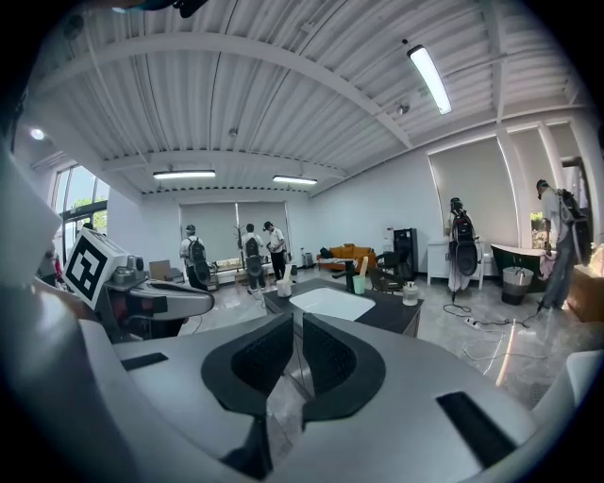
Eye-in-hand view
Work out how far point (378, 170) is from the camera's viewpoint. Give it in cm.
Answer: 304.5 cm
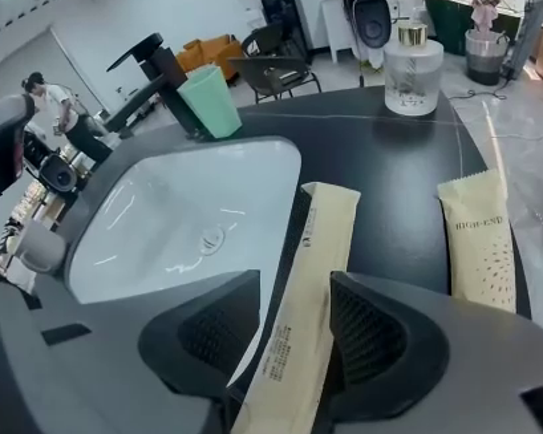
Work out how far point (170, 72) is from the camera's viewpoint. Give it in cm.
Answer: 24.4 cm
